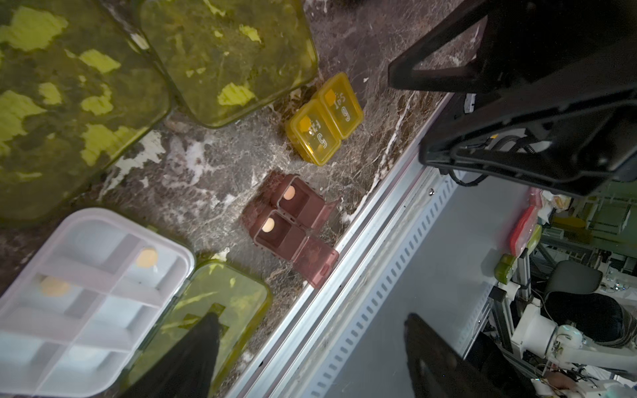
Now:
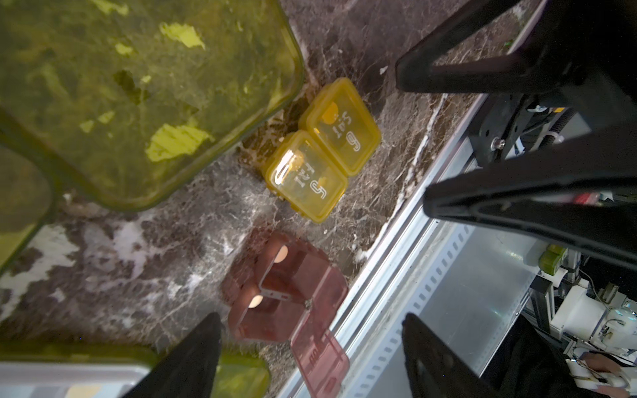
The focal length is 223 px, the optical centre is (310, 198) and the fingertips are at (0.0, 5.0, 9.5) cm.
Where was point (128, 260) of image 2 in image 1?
[191, 169]
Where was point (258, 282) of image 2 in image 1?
[274, 202]
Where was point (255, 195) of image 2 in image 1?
[277, 145]
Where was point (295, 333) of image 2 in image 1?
[296, 253]
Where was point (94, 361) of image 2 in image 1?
[161, 234]
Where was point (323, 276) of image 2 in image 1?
[321, 210]
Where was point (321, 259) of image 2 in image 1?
[320, 200]
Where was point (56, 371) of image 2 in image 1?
[140, 229]
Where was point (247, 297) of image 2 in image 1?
[262, 220]
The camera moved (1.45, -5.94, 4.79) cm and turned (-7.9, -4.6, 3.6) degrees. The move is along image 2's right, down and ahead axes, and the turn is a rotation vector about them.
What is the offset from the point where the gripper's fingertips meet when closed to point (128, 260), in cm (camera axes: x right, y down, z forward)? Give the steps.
Match in image 1: (191, 169)
Lens distortion: small
Without the rotation = (191, 169) rotated by (7.9, 4.6, -3.6) degrees = (208, 146)
Shift in y = 146 − 260 = -114 px
Pixels from centre = 146 − 198 = -52 px
Depth = (focal length × move down − pixels from centre × move ahead) / shift = (223 × (-5.94) − (-52) × 4.79) / (-114) = (-1324.62 − (-249.08)) / (-114) = -1075.54 / (-114) = 9.4 cm
Right of the camera ≈ -7.7 cm
Down from the camera ≈ 2.4 cm
From the fingertips = (right, down, depth) − fingertips = (-7.7, 2.4, 9.4) − (0.0, 5.0, 9.5) = (-7.7, -2.6, -0.1) cm
Between the fingers? no
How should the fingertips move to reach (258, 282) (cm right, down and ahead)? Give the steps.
Match in image 1: (274, 202)
Lens distortion: small
Without the rotation = (274, 202) rotated by (7.9, 4.6, -3.6) degrees = (291, 173)
Shift in y = 173 − 282 = -109 px
Pixels from centre = 173 − 198 = -25 px
Depth = (focal length × move down − pixels from centre × move ahead) / shift = (223 × (-5.94) − (-25) × 4.79) / (-109) = (-1324.62 − (-119.75)) / (-109) = -1204.87 / (-109) = 11.1 cm
Right of the camera ≈ -2.6 cm
Down from the camera ≈ 3.9 cm
From the fingertips = (right, down, depth) − fingertips = (-2.6, 3.9, 11.1) − (0.0, 5.0, 9.5) = (-2.6, -1.1, 1.6) cm
Between the fingers? no
